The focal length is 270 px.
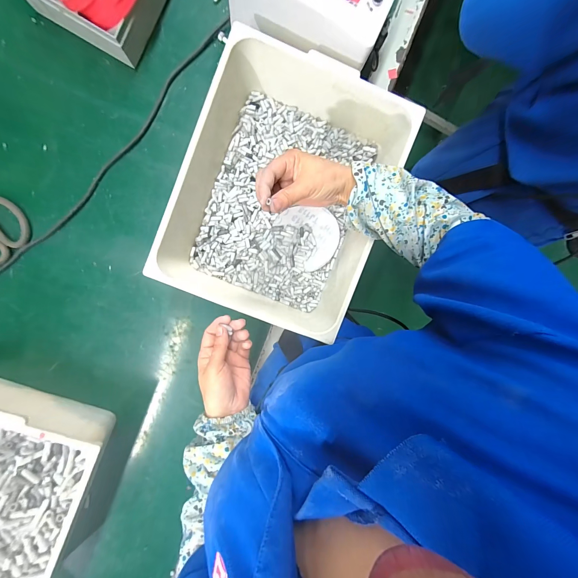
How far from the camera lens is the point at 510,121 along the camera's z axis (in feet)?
1.250

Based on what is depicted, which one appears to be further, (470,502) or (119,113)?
(119,113)

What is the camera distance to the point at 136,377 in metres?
0.499

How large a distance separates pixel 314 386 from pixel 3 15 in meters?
0.695

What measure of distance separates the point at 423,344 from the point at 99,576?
28.51 inches

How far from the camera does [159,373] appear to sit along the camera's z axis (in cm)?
50.9

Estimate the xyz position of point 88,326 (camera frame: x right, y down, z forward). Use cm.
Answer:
(-34.5, 6.4, 47.2)

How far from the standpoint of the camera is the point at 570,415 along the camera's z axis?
5.43 inches

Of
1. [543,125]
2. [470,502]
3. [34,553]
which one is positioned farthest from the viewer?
[34,553]

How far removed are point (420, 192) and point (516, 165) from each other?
181mm

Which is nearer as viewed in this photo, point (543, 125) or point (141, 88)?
point (543, 125)

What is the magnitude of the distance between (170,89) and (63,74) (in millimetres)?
161

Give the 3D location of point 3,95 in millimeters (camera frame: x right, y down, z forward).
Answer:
(-444, -302, 428)

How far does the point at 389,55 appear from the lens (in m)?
0.485

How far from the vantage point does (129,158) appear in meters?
0.457

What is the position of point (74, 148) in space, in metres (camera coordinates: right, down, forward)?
(-0.352, -0.230, 0.451)

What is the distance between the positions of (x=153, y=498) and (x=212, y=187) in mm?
576

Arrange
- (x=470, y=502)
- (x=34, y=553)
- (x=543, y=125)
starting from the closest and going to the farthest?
(x=470, y=502)
(x=543, y=125)
(x=34, y=553)

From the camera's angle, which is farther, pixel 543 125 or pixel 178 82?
pixel 178 82

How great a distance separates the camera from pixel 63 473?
42.8 centimetres

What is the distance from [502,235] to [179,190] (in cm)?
37.7

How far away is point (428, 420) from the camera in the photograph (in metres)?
0.175

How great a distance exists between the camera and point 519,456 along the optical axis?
13.9 cm
